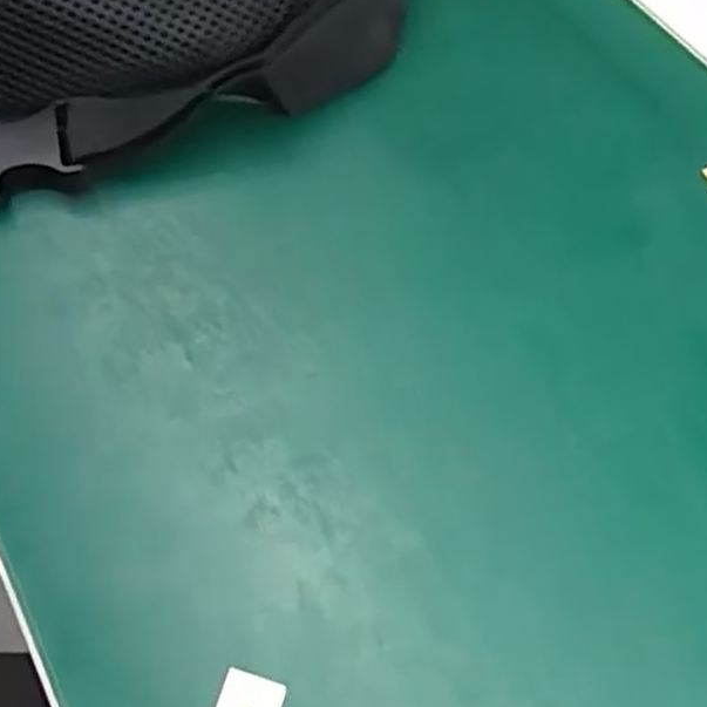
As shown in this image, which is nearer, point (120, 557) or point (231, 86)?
point (120, 557)

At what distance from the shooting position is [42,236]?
270 mm

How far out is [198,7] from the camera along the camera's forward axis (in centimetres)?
28.3

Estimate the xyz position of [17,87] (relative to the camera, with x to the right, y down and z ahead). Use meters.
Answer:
(-0.119, -0.094, 0.280)

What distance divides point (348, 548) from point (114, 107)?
0.571 ft

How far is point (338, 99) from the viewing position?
0.303 metres

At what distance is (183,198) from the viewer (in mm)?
281

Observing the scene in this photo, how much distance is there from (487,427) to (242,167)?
125 mm

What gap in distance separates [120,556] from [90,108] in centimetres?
15.8

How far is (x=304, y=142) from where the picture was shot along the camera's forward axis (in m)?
0.293

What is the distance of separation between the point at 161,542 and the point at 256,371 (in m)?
0.058

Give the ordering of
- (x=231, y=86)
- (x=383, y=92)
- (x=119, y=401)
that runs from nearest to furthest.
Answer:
(x=119, y=401), (x=231, y=86), (x=383, y=92)

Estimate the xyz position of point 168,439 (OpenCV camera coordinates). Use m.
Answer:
(-0.055, 0.025, 0.241)

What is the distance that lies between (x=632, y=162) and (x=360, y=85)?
4.08 inches

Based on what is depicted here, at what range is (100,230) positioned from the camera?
0.273 m

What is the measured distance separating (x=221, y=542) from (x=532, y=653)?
0.285ft

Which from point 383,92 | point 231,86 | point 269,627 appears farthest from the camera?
point 383,92

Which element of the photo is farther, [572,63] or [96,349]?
[572,63]

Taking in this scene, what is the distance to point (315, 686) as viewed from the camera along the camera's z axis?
0.214 meters

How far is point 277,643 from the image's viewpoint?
21.8 centimetres

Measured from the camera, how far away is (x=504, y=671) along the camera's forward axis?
21.6 cm

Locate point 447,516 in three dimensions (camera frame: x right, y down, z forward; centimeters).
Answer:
(2.6, 4.6, 23.6)
